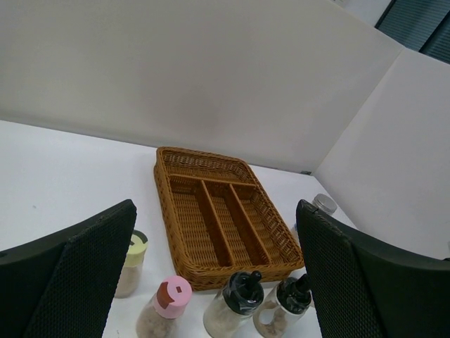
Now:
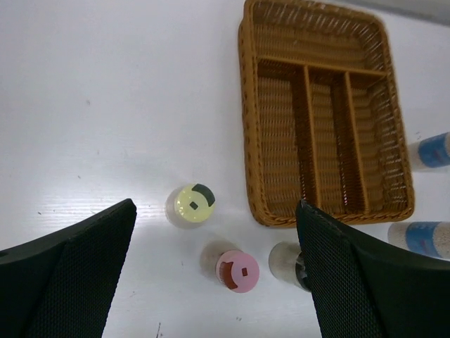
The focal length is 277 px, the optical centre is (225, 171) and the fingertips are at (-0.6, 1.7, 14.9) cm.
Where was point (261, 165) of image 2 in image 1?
[182, 235]
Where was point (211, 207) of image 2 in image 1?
[145, 244]
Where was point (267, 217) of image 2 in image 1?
[193, 267]
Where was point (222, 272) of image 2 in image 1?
[159, 294]
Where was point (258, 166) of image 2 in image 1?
[179, 234]
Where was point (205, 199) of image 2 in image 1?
[140, 239]
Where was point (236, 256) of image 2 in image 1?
[170, 278]
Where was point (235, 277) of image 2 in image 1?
[171, 292]
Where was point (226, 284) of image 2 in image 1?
[163, 300]
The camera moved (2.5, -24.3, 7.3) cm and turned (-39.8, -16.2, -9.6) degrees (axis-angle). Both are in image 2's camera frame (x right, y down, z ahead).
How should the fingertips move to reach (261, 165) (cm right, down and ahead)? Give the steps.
In image 1: (182, 235)
Lens distortion: small
Without the rotation = (182, 235) rotated by (39.8, 16.2, 9.6) degrees = (271, 29)
Disparity in y = 29 - 165 = -136 px
Pixels from centre = 29 - 171 = -142 px
Depth = (focal length · move down - pixels from centre · move ahead) / disparity = (277 · (-24.3) - (-142) · 7.3) / (-136) = (-6731.1 - (-1036.6)) / (-136) = -5694.5 / (-136) = 41.9 cm
Right of the camera = (x - centre x) · depth / focal length = (261 - 225) · 41.9 / 277 = 5.4 cm
Down from the camera = (y - centre y) · depth / focal length = (165 - 171) · 41.9 / 277 = -0.9 cm
Offset = (right, down, depth) - fingertips = (5.4, -0.9, 41.9) - (-0.6, 1.7, 14.9) = (6.0, -2.6, 27.0) cm
Would the fingertips close on that exact spot? no
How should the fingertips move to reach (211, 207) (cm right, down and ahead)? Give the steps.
In image 1: (145, 244)
Lens distortion: small
Without the rotation = (145, 244) rotated by (39.8, 16.2, 9.6) degrees = (231, 34)
Disparity in y = 34 - 207 = -173 px
Pixels from centre = 34 - 171 = -137 px
Depth = (focal length · move down - pixels from centre · move ahead) / disparity = (277 · (-24.3) - (-137) · 7.3) / (-173) = (-6731.1 - (-1000.1)) / (-173) = -5731 / (-173) = 33.1 cm
Right of the camera = (x - centre x) · depth / focal length = (211 - 225) · 33.1 / 277 = -1.7 cm
Down from the camera = (y - centre y) · depth / focal length = (207 - 171) · 33.1 / 277 = 4.3 cm
Offset = (right, down, depth) - fingertips = (-1.7, 4.3, 33.1) - (-0.6, 1.7, 14.9) = (-1.1, 2.6, 18.2) cm
Would the fingertips close on that exact spot? no
